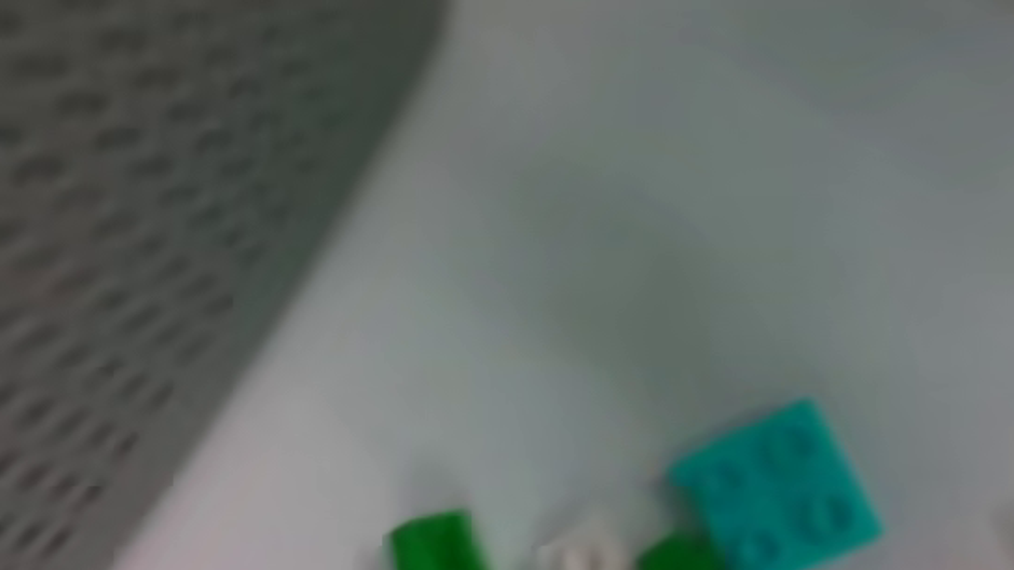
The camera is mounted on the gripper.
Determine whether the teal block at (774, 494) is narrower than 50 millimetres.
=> Yes
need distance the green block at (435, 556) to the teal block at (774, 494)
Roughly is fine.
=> Around 67 millimetres
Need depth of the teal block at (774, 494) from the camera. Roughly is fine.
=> Around 222 millimetres
